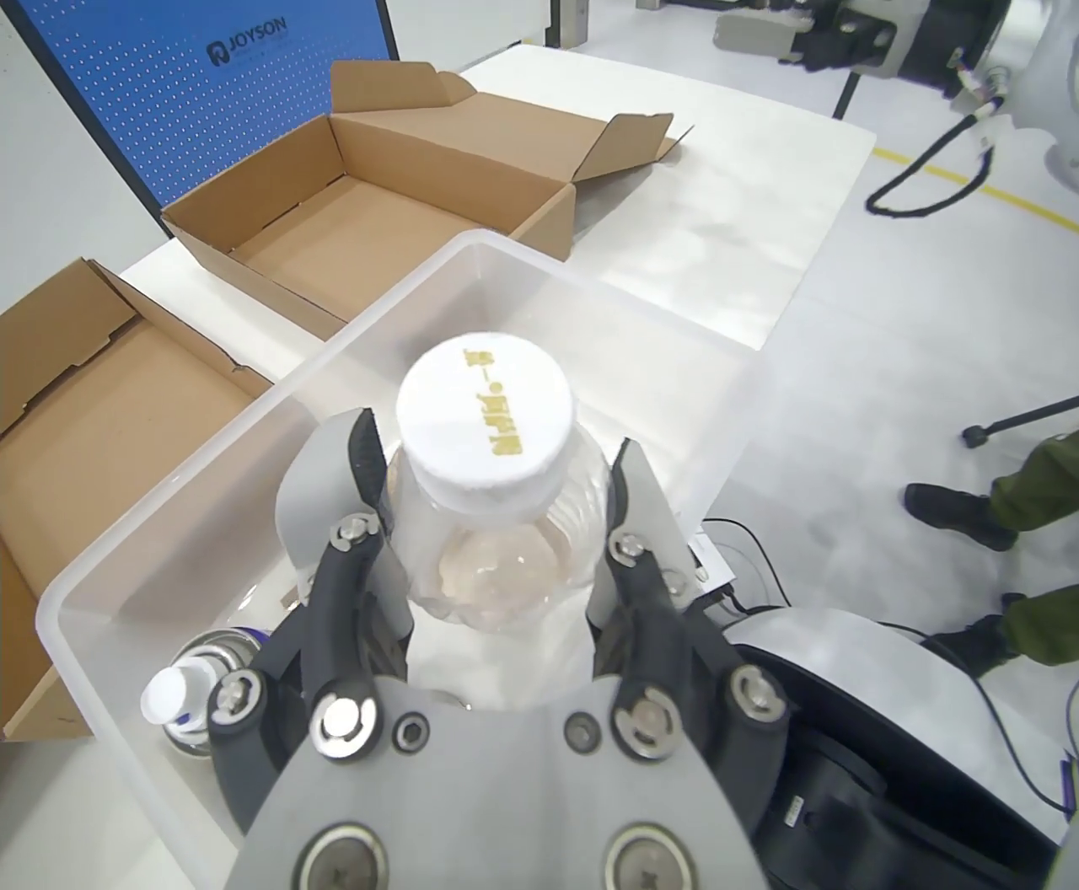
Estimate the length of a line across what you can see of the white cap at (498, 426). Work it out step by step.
Real size: about 3.7 cm
Opposite edges: (396, 411), (569, 437)
Size in pixels = sqrt((569 - 396)^2 + (437 - 411)^2) = 175 px
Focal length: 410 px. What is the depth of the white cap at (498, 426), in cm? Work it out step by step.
Distance = focal length * real size / size in pixels = 410 * 3.7 / 175 = 8.7 cm
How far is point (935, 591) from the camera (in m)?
0.867
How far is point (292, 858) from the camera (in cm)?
4.5
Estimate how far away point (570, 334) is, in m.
0.255
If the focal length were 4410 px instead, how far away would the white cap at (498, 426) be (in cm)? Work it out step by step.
Distance = focal length * real size / size in pixels = 4410 * 3.7 / 175 = 93.2 cm
